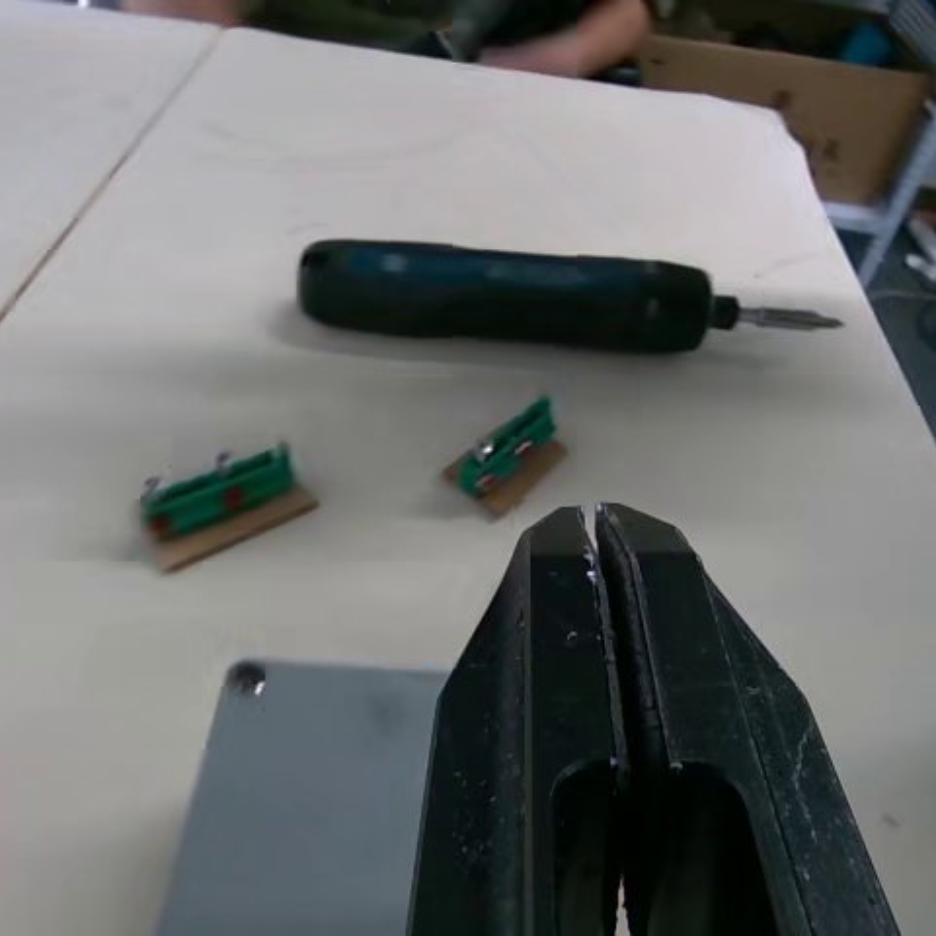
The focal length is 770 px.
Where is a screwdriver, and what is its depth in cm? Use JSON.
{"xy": [387, 287], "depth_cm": 30.4}
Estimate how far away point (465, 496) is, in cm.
27.1
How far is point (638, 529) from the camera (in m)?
0.083
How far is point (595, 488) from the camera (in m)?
0.282
